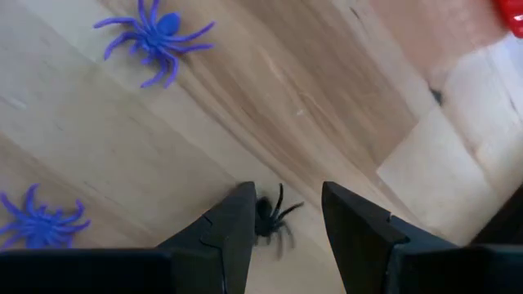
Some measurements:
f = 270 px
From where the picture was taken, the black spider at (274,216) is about 12 cm away.
